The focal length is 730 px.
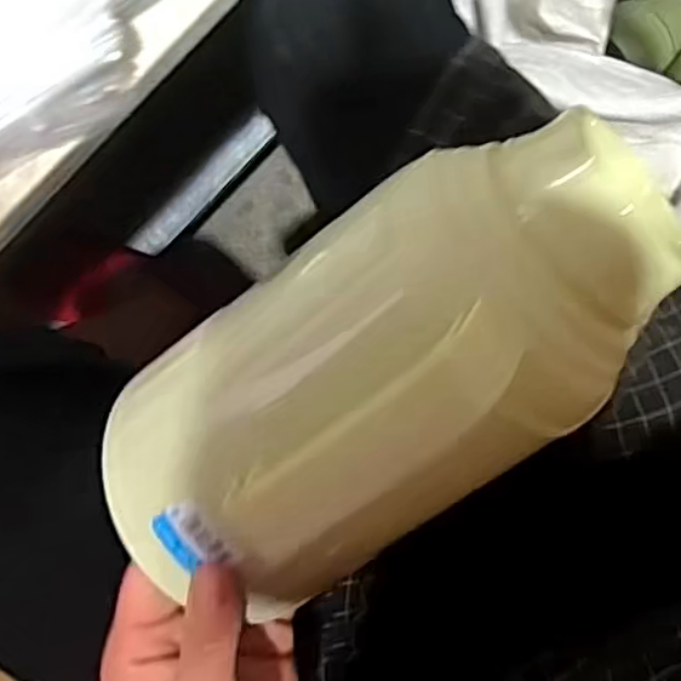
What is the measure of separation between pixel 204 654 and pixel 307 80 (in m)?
0.25

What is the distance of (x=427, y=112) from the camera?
33.6 cm

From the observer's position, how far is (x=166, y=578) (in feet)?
1.11

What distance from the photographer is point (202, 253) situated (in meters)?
1.03

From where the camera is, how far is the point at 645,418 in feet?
1.23

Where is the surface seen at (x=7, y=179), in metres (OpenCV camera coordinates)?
(-0.170, -0.091, 0.414)

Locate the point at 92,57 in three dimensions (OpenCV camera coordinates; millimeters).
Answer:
(-118, -142, 365)

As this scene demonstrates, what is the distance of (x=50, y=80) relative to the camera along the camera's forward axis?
371 mm

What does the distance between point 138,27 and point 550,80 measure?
0.25 m

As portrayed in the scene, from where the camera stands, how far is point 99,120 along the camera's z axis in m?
0.41

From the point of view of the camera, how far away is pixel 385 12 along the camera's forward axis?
341mm

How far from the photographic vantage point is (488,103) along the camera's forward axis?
0.33 meters

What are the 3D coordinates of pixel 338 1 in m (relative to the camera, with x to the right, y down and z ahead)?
(0.000, -0.167, 0.338)

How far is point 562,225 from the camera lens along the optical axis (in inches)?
9.38
